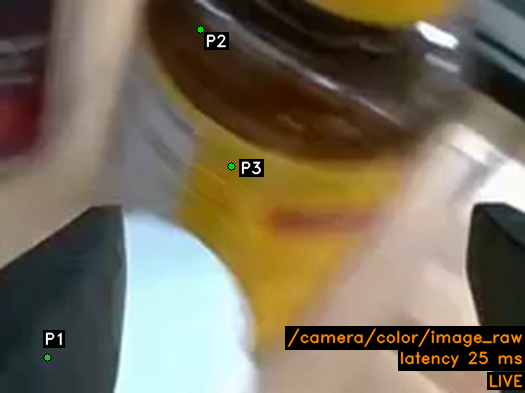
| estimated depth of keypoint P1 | 7.4 cm |
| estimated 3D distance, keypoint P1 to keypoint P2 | 9.0 cm |
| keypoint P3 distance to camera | 16.2 cm |
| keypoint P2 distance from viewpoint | 15.2 cm |
